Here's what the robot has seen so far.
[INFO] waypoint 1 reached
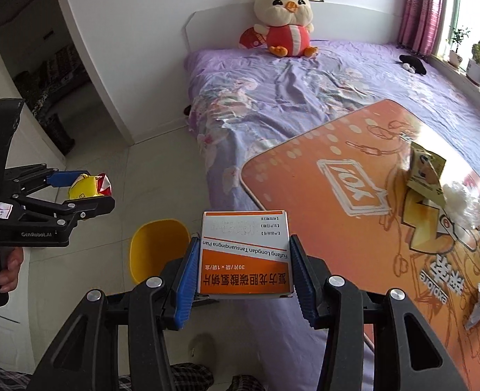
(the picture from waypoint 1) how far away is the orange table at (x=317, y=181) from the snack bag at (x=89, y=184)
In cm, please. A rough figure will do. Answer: About 24 cm.
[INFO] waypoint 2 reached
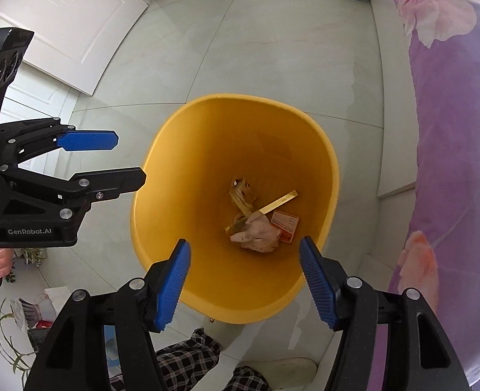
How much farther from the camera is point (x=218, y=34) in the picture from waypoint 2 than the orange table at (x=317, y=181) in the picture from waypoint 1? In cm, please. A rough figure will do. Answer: 48 cm.
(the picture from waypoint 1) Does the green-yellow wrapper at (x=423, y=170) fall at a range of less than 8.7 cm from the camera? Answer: Nope.
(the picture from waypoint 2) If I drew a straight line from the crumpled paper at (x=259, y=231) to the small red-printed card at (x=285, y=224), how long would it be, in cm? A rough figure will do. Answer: About 5 cm.
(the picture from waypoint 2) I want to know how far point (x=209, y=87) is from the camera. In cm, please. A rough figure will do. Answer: About 67 cm.
